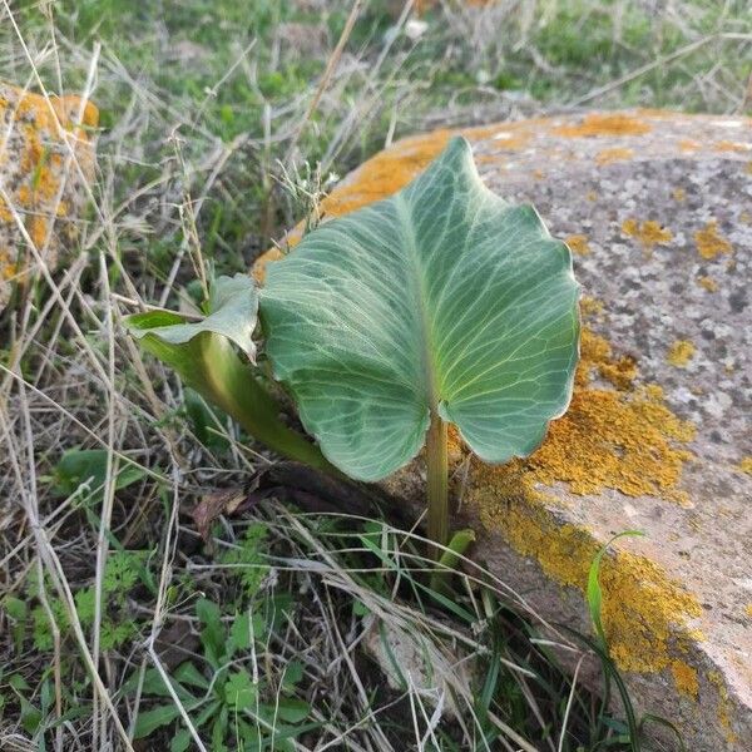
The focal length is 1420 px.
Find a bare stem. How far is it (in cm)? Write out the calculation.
Location: (438, 484)
Edges: (435, 412), (438, 558)
Span in the image = sqrt((438 - 435)^2 + (558 - 412)^2) = 146 px
Physical span: about 5.7 cm
Distance from the camera = focal length * physical span / span in the image = 1420 * 5.7 / 146 = 55.4 cm
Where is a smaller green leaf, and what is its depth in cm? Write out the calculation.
Location: (223, 362)
Edges: (171, 312), (318, 468)
Span in the image = sqrt((318 - 171)^2 + (468 - 312)^2) = 214 px
Physical span: about 8.5 cm
Distance from the camera = focal length * physical span / span in the image = 1420 * 8.5 / 214 = 56.4 cm
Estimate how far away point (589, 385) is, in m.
0.594
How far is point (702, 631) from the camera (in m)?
0.510
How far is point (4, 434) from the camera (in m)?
0.633
